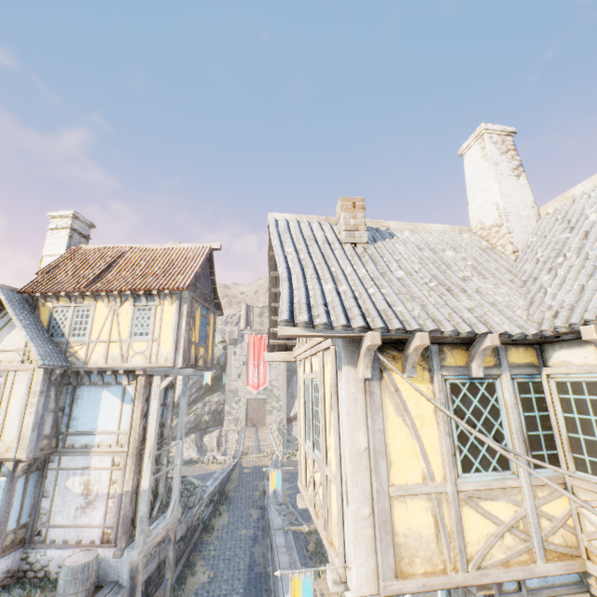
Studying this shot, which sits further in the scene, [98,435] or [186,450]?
[186,450]

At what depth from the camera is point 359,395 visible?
13.2ft

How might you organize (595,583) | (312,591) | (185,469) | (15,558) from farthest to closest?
(185,469), (15,558), (595,583), (312,591)

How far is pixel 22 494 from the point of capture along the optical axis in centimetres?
1039

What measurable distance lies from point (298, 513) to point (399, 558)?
13.8m

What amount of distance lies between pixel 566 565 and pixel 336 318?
13.9 feet

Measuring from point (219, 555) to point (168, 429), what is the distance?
7256 mm

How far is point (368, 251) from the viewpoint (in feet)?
19.5

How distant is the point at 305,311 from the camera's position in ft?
12.5

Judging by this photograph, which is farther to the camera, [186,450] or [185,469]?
[186,450]

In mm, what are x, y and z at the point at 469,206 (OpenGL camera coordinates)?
(4348, 2334, -7582)

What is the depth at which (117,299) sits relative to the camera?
39.0 feet

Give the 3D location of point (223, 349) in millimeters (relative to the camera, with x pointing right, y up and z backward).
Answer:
(-12287, -8319, -48844)

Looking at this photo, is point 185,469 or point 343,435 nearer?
point 343,435

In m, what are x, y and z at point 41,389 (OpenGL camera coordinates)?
(-9.16, -3.24, -10.64)

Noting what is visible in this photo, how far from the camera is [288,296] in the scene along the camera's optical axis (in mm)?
4066

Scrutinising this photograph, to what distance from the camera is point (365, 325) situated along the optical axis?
12.2 ft

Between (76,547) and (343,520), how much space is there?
11.8 m

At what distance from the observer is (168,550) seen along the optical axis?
12.3m

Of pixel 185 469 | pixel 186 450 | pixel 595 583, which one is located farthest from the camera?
pixel 186 450

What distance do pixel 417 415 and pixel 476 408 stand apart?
2.95 ft

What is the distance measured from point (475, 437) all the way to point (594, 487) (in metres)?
1.42

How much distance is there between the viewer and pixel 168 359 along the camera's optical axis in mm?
11320
